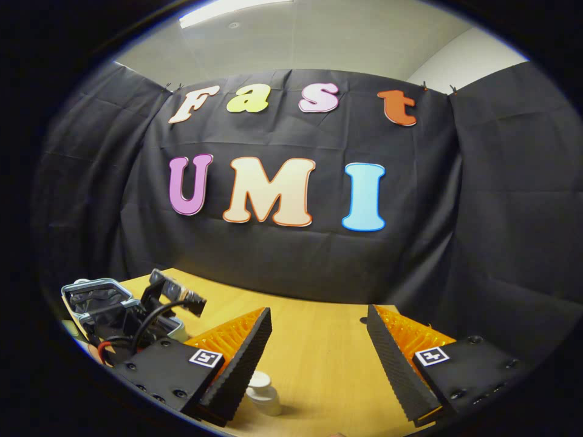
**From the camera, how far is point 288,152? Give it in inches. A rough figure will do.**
Estimated at 32 in.

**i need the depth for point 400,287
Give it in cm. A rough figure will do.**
Close to 74 cm.

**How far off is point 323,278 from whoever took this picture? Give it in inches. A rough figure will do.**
The camera is 30 in from point 323,278.

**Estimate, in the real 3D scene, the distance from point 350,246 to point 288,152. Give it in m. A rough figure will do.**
Around 0.53 m, point to point.

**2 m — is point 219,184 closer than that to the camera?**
Yes.

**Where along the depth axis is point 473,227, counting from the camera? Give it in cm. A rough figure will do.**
55 cm, roughly.

